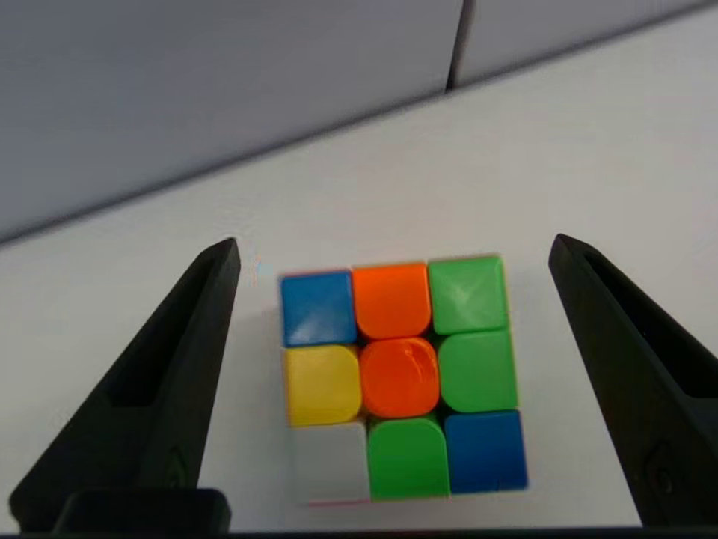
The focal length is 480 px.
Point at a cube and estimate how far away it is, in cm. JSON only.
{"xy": [485, 435], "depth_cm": 11.3}
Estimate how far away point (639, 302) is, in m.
0.09
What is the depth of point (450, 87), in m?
0.20
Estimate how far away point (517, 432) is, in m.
0.11
